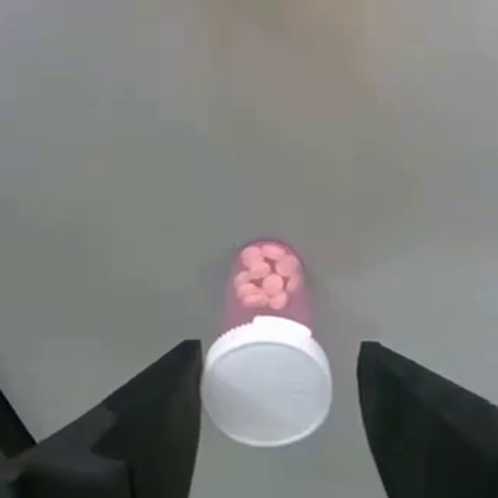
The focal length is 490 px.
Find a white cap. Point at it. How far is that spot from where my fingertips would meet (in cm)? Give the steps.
Where the fingertips would meet: pixel (282, 361), depth ≈ 11.0 cm
White cap: pixel (267, 382), depth ≈ 8.6 cm
Forward = object depth - fingertip depth = 8.6 - 11.0 = -2.4 cm
Right of the fingertips ≈ -0.5 cm
Down from the fingertips ≈ 0.0 cm
Distance = √(forward² + right² + down²) = √((-2.4)² + (-0.5)² + 0.0²) = 2.5 cm
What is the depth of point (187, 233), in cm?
14.3
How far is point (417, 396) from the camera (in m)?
0.077
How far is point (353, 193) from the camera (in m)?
0.134
